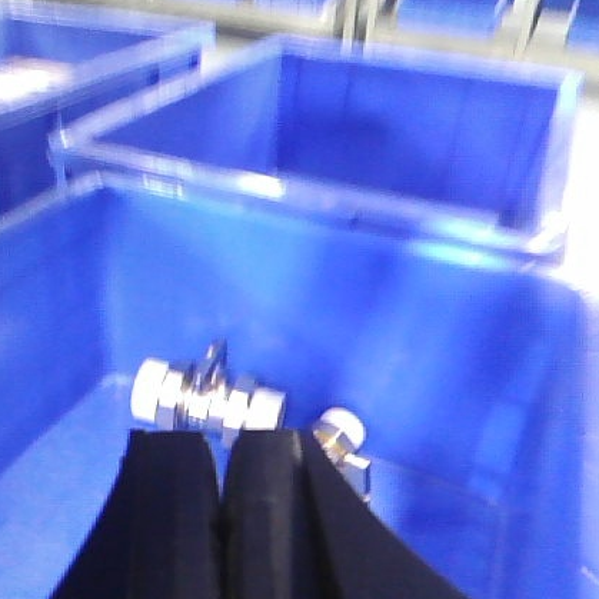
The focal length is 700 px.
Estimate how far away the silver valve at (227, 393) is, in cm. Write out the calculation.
Real size ≈ 10.1 cm
Edges: (138, 372), (283, 407)
Size in pixels = √((283 - 138)² + (407 - 372)²) = 149 px
Distance = focal length × real size / size in pixels = 700 × 10.1 / 149 = 47.4 cm
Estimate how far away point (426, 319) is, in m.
0.413
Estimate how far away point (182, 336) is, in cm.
49.7
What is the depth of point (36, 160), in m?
0.599
